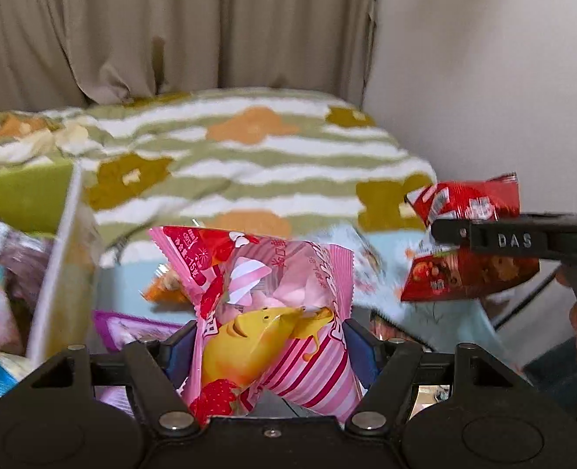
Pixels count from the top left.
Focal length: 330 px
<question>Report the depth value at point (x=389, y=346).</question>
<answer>0.101 metres</answer>
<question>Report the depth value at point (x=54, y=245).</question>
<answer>0.259 metres</answer>
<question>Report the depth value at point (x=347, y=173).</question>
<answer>0.859 metres</answer>
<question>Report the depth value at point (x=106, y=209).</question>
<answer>0.664 metres</answer>
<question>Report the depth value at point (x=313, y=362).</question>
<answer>0.118 metres</answer>
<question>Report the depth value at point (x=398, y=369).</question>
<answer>0.081 metres</answer>
